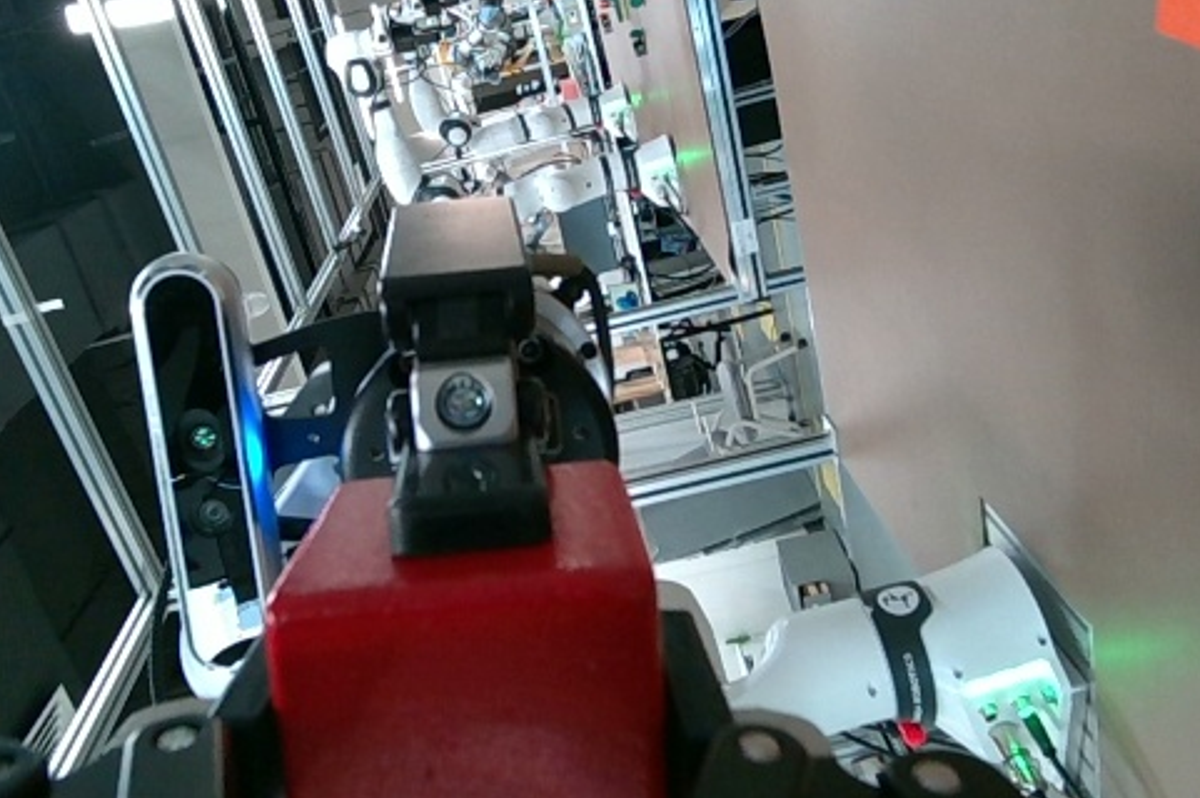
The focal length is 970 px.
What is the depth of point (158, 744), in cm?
11.4
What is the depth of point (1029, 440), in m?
0.812
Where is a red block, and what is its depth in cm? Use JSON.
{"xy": [470, 697], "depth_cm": 12.2}
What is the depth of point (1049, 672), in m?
0.821
